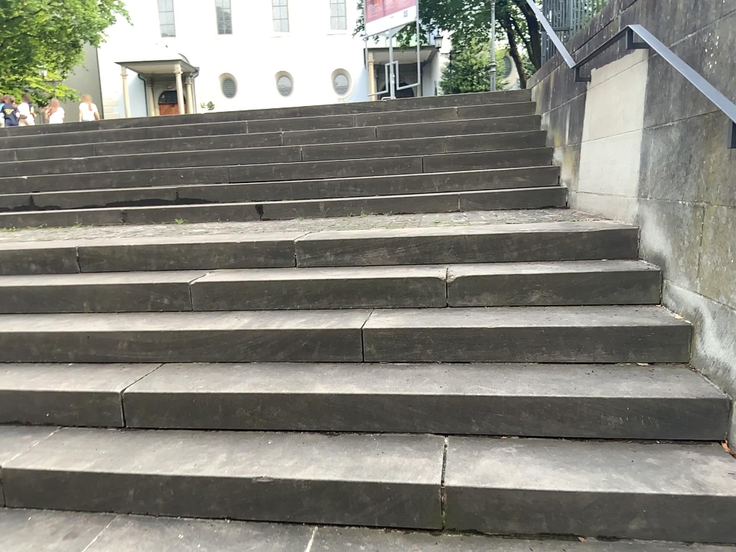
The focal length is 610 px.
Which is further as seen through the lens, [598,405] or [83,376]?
[83,376]

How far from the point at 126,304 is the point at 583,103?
292cm

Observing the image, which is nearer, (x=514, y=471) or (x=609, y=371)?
(x=514, y=471)

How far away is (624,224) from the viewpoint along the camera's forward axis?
287 centimetres

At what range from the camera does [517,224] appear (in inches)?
121

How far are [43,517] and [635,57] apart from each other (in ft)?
9.98

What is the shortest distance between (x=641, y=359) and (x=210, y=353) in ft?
5.47

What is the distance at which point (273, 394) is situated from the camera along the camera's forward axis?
2174 millimetres

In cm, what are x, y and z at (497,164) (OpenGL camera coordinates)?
(105, 87, -473)

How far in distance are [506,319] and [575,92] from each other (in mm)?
2176

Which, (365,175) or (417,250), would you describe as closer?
(417,250)

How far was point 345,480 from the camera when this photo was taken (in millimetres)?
1829

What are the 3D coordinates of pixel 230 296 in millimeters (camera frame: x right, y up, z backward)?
(-637, -96, -2965)

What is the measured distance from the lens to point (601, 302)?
2574mm

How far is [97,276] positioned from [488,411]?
2225mm

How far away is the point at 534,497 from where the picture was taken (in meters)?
1.73

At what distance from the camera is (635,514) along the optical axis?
168cm

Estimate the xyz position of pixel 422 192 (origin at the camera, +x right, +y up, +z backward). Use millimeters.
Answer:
(445, 611, -4480)

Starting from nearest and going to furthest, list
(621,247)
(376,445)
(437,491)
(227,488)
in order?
(437,491) → (227,488) → (376,445) → (621,247)

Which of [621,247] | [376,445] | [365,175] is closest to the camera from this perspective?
[376,445]

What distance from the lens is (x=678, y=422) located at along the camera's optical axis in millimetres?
1931

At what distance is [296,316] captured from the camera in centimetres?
274

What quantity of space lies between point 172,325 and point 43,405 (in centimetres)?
62
